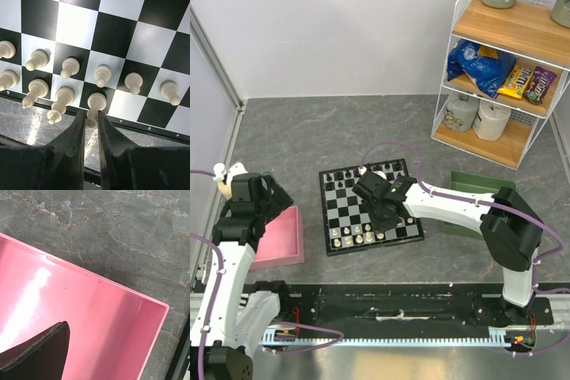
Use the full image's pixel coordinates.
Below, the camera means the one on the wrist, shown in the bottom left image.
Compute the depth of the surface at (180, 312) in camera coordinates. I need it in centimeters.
Estimated at 29.0 cm.
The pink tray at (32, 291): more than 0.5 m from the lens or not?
Nope
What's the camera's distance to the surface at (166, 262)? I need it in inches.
Its depth is about 11.2 in.
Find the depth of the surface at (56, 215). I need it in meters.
0.270 m, roughly.
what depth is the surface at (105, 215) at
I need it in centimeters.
27.5 cm from the camera.
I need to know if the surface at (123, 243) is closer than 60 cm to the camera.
Yep
